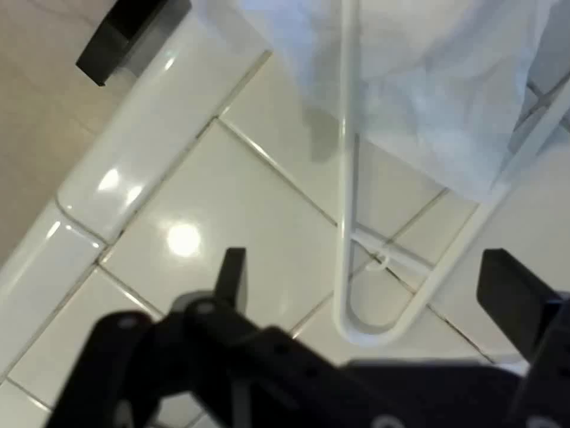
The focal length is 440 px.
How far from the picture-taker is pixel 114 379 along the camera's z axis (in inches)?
3.47

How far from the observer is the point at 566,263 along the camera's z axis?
0.769 ft

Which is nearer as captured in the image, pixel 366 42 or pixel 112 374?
pixel 112 374

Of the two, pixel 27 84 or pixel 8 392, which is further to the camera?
pixel 27 84

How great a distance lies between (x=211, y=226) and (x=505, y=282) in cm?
15.1

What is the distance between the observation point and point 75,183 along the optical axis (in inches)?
9.36

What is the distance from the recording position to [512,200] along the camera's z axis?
22.5 centimetres

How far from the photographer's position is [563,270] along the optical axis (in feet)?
0.774

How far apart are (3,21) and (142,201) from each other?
3.959 feet

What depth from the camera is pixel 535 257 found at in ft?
0.769

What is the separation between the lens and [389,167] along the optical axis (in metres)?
0.224

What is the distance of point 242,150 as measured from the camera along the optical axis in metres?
0.226

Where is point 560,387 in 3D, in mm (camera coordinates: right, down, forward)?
(50, 31, 79)

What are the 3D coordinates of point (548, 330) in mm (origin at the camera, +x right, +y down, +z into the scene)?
(60, 26, 99)

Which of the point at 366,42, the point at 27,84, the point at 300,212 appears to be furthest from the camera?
the point at 27,84

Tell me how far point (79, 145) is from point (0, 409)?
3.466 feet

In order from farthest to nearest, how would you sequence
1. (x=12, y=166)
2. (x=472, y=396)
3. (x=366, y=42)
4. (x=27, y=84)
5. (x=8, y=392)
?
(x=12, y=166) → (x=27, y=84) → (x=8, y=392) → (x=366, y=42) → (x=472, y=396)

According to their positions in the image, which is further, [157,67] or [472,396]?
[157,67]

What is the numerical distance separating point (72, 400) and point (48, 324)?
217 mm

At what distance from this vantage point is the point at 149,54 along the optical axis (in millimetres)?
1133

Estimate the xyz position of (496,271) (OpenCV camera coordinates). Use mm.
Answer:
(72, 20, 148)

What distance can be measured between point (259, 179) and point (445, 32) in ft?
0.372

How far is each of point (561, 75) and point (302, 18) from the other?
12.4 cm
